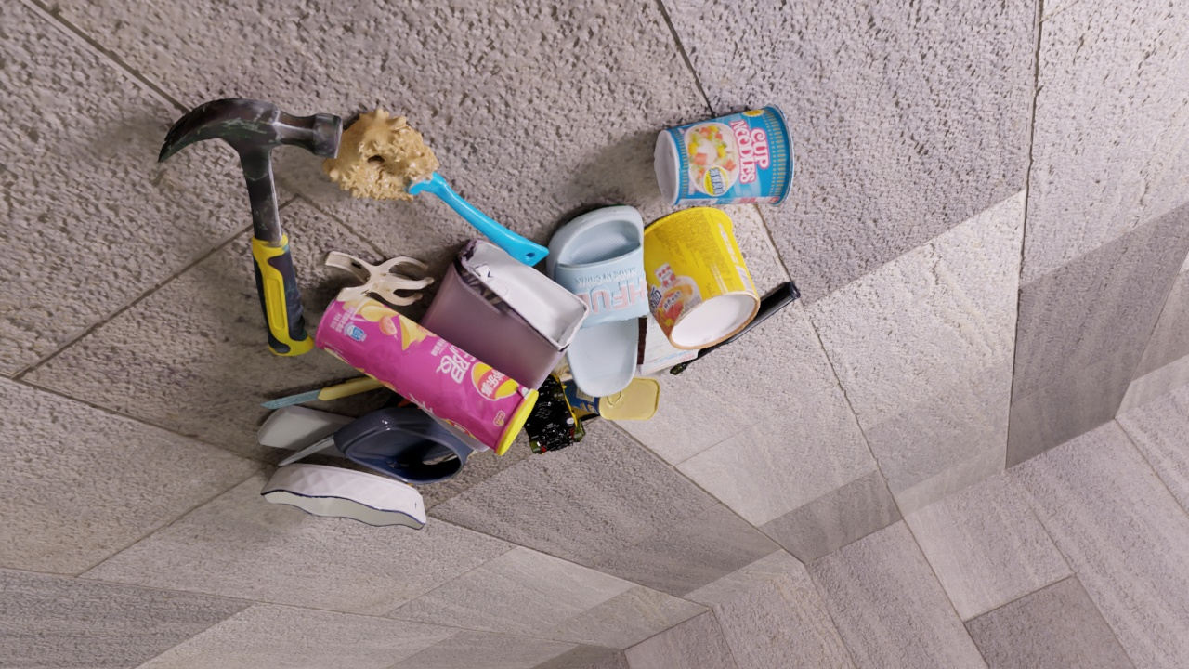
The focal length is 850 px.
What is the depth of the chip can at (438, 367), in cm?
82.3
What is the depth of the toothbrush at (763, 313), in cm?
117.0
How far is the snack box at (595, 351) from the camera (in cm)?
102.7
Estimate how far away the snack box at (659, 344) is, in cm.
110.2
